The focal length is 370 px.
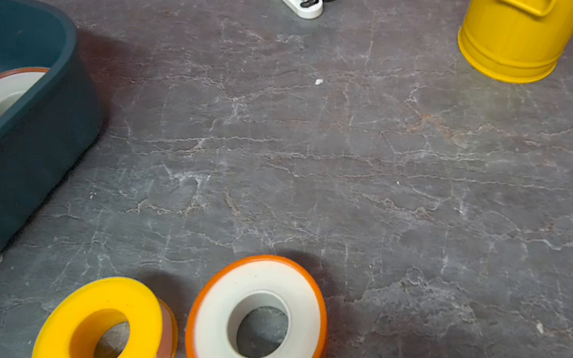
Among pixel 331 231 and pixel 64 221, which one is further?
pixel 64 221

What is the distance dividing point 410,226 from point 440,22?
0.22 metres

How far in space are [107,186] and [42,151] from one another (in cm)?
4.2

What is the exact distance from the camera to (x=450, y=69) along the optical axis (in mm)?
314

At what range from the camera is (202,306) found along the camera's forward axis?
0.20m

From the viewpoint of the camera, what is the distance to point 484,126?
27.6 cm

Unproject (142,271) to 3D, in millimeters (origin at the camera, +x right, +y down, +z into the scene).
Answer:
(-83, 53, 241)

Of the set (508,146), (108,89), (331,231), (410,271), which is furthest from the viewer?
(108,89)

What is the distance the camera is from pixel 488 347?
19.1 centimetres

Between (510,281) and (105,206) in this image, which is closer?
(510,281)

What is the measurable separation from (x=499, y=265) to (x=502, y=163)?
7.9cm

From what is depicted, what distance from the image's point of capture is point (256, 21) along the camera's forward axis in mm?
367

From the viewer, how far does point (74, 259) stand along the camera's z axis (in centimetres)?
25.0

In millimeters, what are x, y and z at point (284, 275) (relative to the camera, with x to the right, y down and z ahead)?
(1, 49, 204)

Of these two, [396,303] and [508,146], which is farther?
[508,146]

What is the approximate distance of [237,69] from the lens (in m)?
0.33

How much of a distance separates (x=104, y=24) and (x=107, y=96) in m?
0.09

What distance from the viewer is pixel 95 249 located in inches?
9.94

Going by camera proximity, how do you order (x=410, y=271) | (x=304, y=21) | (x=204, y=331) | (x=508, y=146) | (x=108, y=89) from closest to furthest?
(x=204, y=331) < (x=410, y=271) < (x=508, y=146) < (x=108, y=89) < (x=304, y=21)

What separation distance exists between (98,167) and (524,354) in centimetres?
29.6

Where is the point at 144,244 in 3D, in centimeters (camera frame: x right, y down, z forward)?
(-8.5, 3.9, 25.1)

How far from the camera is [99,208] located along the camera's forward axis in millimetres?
268

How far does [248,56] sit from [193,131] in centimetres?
8.8
